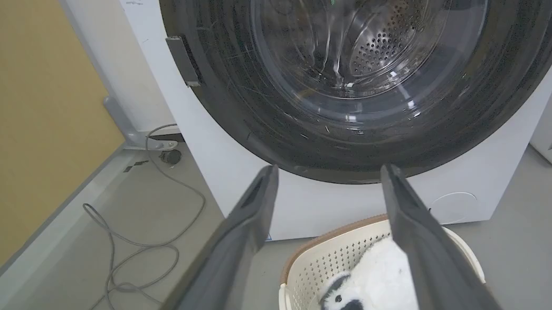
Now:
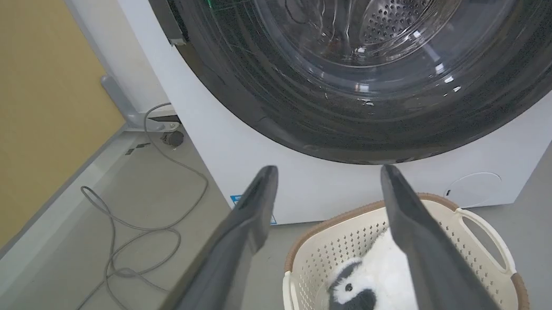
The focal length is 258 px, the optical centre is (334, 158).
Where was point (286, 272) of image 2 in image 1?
[282, 285]
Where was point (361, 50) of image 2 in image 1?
[350, 85]
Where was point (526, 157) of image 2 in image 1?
[497, 179]
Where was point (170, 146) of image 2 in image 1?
[168, 164]
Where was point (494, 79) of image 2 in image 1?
[461, 115]
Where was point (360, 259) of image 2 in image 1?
[349, 272]
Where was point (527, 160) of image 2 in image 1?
[498, 181]
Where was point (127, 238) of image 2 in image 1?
[126, 254]
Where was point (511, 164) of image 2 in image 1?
[484, 184]
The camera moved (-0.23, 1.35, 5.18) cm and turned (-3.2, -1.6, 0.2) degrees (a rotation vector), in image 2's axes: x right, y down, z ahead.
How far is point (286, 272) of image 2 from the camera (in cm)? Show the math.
In image 1: (282, 285)
Lens distortion: small
Without the rotation = (282, 285) rotated by (3.2, 1.6, -0.2) degrees = (291, 267)
Parallax in x = 291 − 286 = 5 px, too small to triangulate
Estimated depth ≈ 36.2 cm
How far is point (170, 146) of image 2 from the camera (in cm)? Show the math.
In image 1: (168, 164)
Lens distortion: small
Without the rotation = (168, 164) rotated by (3.2, 1.6, -0.2) degrees = (178, 150)
Parallax in x = 178 − 170 = 8 px, too small to triangulate
Estimated depth ≈ 90.5 cm
